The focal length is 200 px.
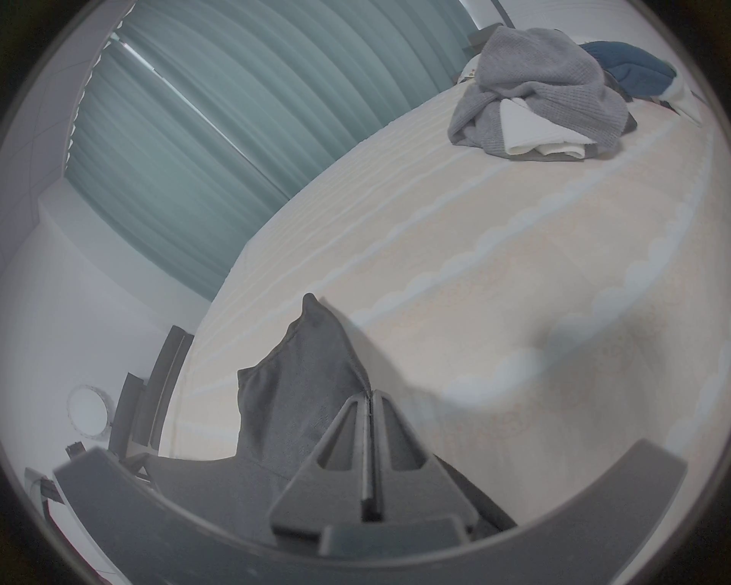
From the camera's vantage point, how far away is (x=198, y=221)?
4.290ft

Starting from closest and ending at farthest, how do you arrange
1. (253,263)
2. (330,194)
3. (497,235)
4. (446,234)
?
(497,235)
(446,234)
(330,194)
(253,263)

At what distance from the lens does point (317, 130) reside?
3.144 ft

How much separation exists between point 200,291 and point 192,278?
0.231 m

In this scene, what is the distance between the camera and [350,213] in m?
0.308

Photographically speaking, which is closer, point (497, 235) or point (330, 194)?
point (497, 235)

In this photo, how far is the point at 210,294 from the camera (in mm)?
1960

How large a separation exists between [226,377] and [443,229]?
14.81 inches

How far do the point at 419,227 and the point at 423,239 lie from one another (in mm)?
20

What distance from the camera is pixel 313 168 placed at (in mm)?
1123

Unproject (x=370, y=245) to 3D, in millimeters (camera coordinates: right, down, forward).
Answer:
(6, -52, 213)

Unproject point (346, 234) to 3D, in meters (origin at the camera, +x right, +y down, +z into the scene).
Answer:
(-0.027, -0.082, 0.270)

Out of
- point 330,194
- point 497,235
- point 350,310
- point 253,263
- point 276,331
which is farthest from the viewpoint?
point 253,263

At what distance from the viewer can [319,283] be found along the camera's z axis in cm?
23.7

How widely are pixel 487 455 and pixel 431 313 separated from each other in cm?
8.4

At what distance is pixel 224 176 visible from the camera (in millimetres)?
1092

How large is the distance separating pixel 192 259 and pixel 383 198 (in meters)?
2.211

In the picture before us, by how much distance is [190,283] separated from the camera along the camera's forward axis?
179.6cm

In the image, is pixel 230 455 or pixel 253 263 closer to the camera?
pixel 230 455

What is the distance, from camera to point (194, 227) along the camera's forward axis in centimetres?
133.7

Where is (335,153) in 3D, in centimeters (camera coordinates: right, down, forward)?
(-18.6, -86.9, 106.3)

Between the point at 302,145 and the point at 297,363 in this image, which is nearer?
the point at 297,363

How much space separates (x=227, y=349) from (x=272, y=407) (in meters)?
0.270
